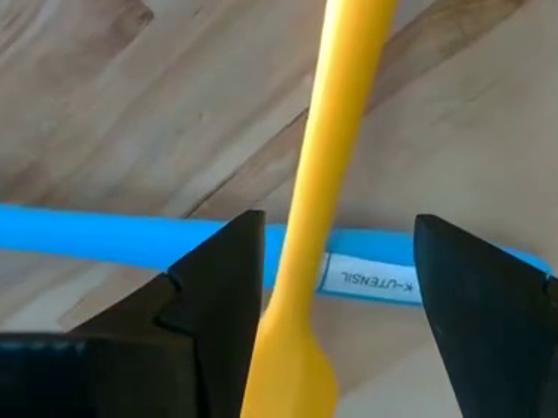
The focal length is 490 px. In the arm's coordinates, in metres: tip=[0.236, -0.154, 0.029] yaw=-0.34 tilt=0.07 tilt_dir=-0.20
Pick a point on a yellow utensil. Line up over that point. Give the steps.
Yellow utensil: pixel (293, 385)
Spot straight below the gripper: (328, 212)
Offset right in the picture ≈ -0.009 m
Offset up in the picture ≈ -0.049 m
Picture right, in the arm's axes = (cos(yaw), sin(yaw)) = (cos(-0.34), sin(-0.34)) = (0.943, -0.333)
Picture up, in the arm's axes = (-sin(yaw), cos(yaw)) = (0.333, 0.943)
Move = offset right · picture right + offset up · picture up = -0.009 · (0.943, -0.333) + (-0.049) · (0.333, 0.943) = (-0.025, -0.043) m
Target = tip + move = (0.236, -0.154) + (-0.025, -0.043) = (0.211, -0.197) m
Distance to move = √((-0.025)² + (-0.043)²) = 0.050 m
Lined up before the move (within 0.02 m)? 0.050 ≥ 0.02, so no
